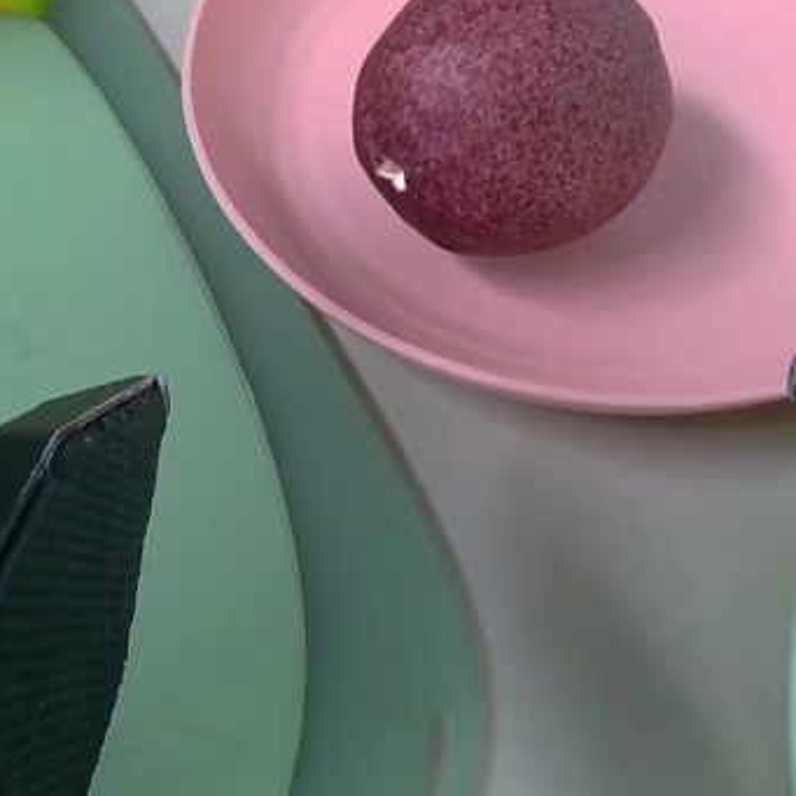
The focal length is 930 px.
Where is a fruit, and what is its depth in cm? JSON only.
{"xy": [514, 92], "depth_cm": 16.6}
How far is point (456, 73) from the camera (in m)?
0.17
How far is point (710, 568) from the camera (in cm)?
16.6
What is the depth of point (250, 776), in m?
0.15
